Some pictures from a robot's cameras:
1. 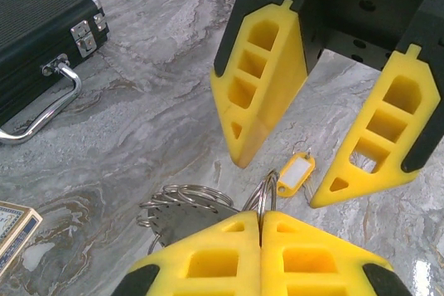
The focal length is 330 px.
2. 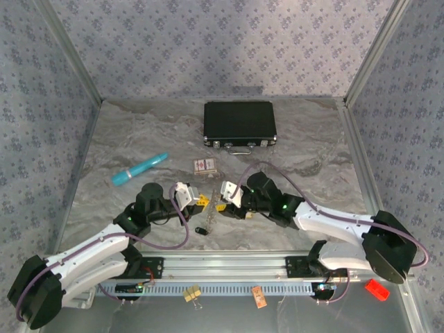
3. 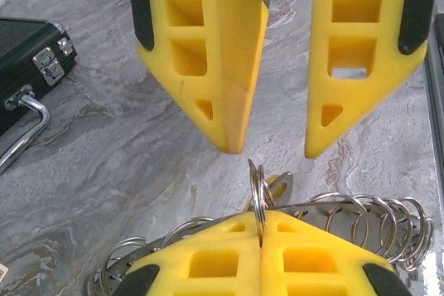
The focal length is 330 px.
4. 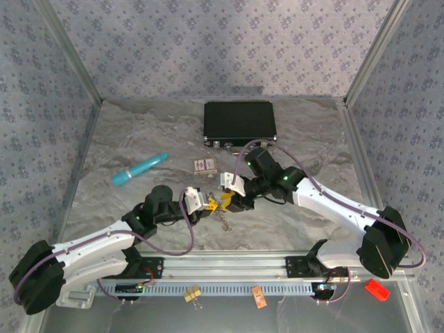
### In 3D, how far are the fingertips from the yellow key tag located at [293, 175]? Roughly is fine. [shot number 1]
20 cm.

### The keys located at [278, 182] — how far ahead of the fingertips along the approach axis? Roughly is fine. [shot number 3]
15 cm.

